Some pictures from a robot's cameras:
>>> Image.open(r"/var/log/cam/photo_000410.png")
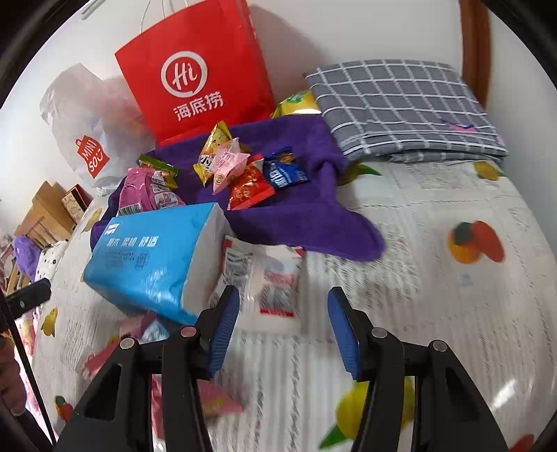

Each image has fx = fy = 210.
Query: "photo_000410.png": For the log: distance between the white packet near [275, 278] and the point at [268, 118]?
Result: Somewhere around 28.2cm.
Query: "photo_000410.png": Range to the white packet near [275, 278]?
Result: Around 15.0cm.
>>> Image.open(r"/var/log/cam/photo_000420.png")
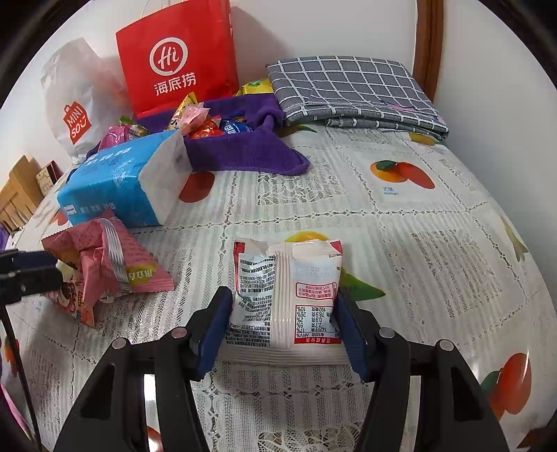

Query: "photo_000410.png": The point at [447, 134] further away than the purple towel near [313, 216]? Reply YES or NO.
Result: YES.
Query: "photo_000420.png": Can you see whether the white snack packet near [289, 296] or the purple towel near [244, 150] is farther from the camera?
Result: The purple towel is further away.
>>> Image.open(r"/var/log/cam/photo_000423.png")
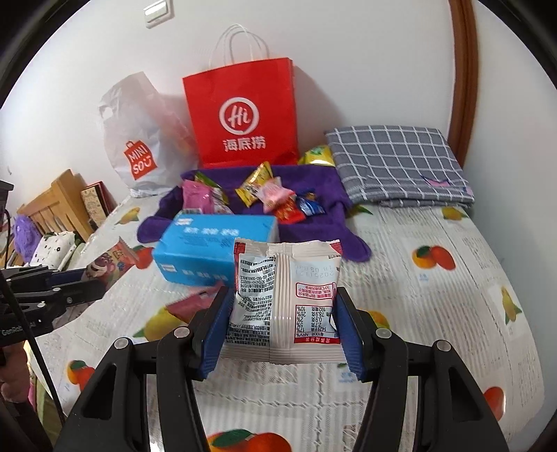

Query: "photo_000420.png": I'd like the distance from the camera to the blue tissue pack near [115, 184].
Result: I'd say 13.4cm.
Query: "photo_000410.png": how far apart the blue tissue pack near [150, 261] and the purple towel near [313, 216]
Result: Around 12.8cm.
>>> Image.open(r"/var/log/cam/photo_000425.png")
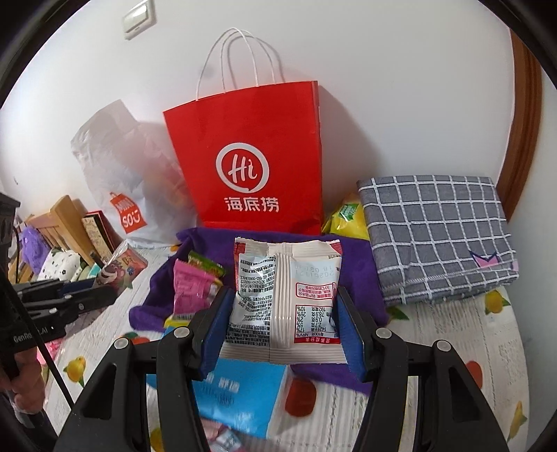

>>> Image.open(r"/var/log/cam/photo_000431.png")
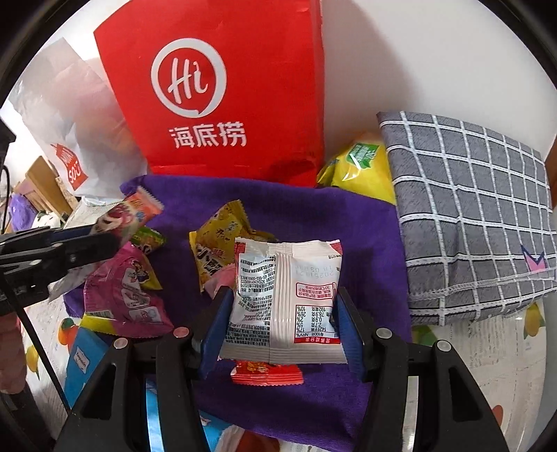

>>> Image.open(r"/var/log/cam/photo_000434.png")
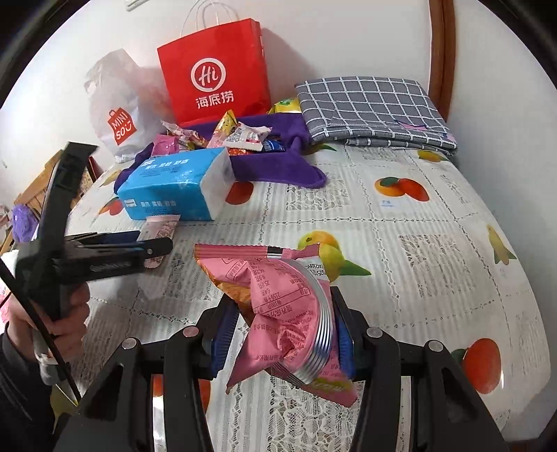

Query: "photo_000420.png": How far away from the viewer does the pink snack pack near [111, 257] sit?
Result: I'd say 10.4cm.
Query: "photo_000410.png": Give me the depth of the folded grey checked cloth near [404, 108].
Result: Maybe 25.1cm.
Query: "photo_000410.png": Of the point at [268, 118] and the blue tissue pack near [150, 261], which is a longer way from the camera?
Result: The point at [268, 118], it's more distant.
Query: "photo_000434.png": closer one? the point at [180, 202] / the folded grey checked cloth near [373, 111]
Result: The point at [180, 202], by the look of it.
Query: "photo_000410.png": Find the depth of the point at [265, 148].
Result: Its depth is about 30.2cm.
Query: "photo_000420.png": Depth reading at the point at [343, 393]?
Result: Roughly 8.5cm.
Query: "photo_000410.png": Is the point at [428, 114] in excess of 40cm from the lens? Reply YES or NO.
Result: NO.
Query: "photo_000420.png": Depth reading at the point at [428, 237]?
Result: 14.8cm from the camera.
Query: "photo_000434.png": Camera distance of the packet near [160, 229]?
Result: Looks like 23.1cm.
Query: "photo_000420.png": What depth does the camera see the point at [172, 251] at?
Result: 15.1cm.
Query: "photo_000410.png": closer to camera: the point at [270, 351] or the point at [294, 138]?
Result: Should be the point at [270, 351].
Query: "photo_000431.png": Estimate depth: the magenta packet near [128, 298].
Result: About 13.7cm from the camera.
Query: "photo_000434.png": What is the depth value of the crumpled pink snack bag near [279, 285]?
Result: Estimated at 8.4cm.
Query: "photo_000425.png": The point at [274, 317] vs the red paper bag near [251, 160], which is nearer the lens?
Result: The point at [274, 317] is the nearer one.
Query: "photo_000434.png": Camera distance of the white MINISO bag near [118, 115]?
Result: The depth is 36.3cm.
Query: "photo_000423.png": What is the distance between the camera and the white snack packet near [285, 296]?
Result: Maybe 10.5cm.
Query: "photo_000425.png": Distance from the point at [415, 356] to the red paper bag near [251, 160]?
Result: Estimated: 29.4cm.
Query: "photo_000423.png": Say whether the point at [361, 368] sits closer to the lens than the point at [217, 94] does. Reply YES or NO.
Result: YES.
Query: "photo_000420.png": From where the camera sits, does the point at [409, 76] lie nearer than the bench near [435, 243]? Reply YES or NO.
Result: NO.
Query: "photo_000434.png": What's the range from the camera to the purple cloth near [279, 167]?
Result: 27.5cm or so.
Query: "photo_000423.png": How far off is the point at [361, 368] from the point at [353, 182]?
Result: Roughly 35.7cm.
